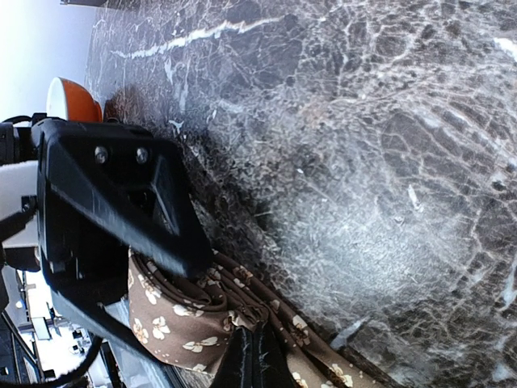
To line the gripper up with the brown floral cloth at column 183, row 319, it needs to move 2 cm left.
